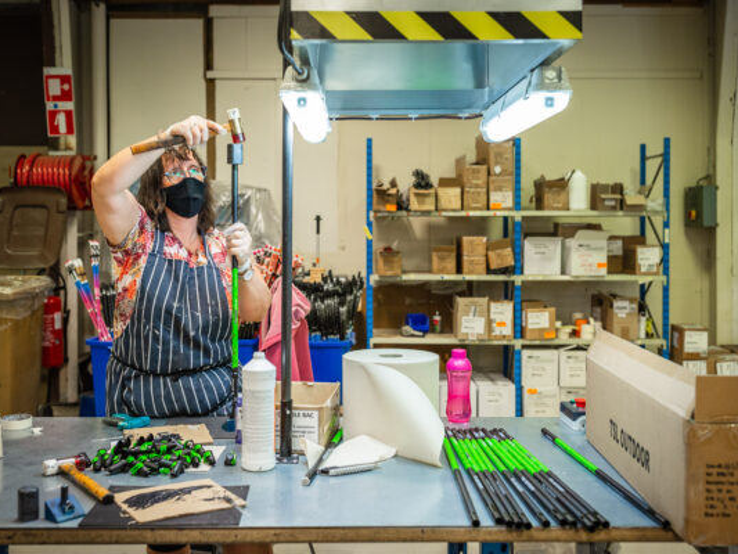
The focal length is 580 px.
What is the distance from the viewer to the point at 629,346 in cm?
145

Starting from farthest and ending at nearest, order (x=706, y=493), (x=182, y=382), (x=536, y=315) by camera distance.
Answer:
1. (x=536, y=315)
2. (x=182, y=382)
3. (x=706, y=493)

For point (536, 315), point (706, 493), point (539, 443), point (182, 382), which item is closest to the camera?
point (706, 493)

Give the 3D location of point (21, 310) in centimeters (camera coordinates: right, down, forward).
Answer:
(-219, 21, 372)

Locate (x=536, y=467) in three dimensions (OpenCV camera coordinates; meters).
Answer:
(0.40, 0.45, 1.37)

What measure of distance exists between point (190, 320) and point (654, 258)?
335 cm

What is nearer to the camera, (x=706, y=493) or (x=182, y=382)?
(x=706, y=493)

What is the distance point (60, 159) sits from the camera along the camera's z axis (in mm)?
4169

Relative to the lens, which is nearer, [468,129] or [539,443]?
[539,443]

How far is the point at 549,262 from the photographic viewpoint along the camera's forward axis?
13.2 feet

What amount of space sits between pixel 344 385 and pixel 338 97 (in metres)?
0.91

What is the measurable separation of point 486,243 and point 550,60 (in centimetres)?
276

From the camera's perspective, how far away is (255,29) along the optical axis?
4.58 meters

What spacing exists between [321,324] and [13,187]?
2461 mm

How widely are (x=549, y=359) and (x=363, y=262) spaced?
158cm

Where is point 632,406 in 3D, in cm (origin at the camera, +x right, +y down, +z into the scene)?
(60, 29, 131)

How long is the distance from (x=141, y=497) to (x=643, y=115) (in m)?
4.62

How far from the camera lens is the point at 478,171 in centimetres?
398

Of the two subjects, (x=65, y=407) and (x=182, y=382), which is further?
(x=65, y=407)

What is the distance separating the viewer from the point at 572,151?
4.61 m

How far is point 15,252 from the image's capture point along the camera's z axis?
411 centimetres

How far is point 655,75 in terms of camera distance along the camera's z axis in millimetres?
4561

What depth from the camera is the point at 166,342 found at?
1917 mm
